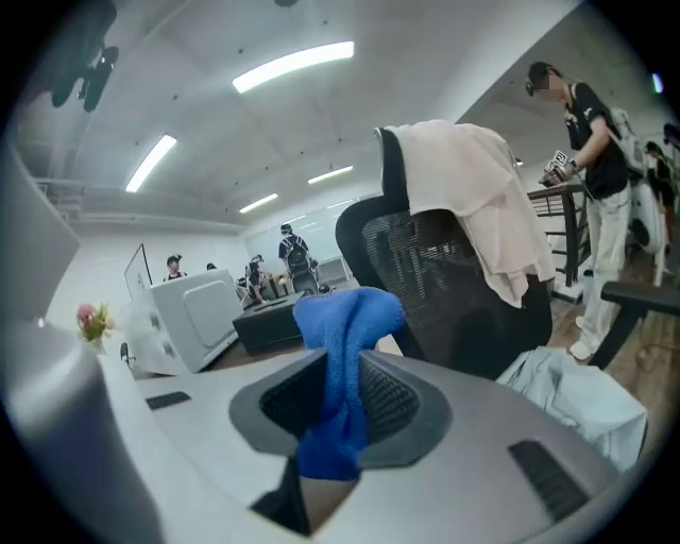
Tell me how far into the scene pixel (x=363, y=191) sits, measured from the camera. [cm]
484.3
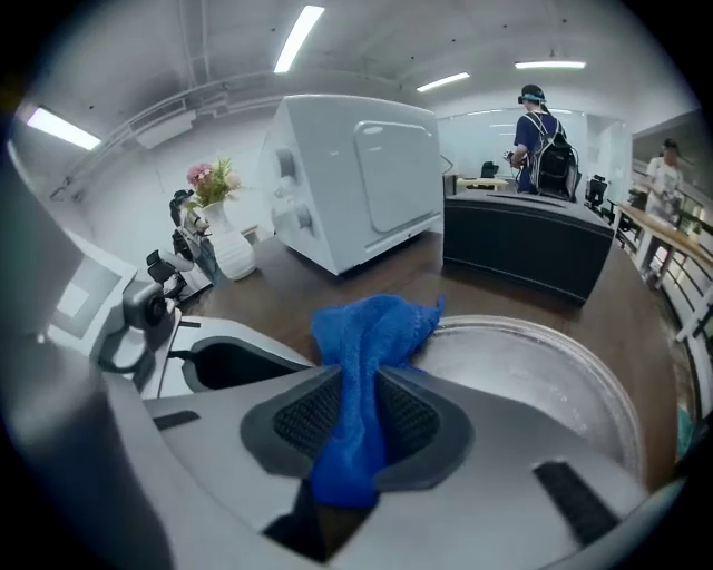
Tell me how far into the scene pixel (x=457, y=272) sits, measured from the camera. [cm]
22.1
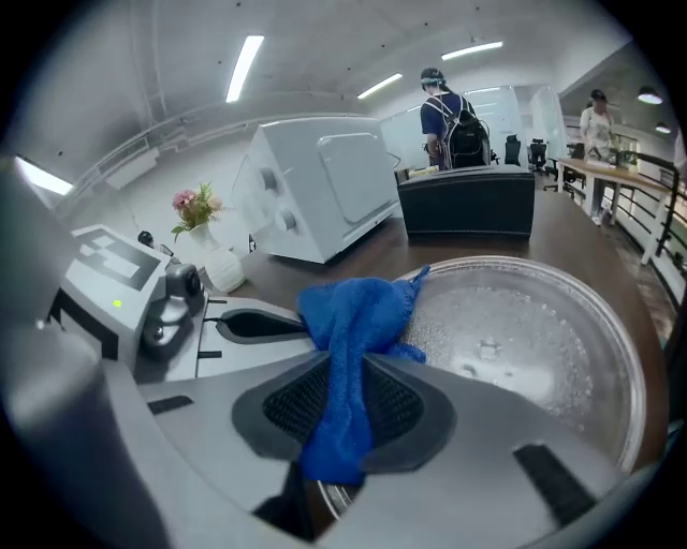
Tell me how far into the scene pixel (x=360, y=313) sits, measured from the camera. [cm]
11.9
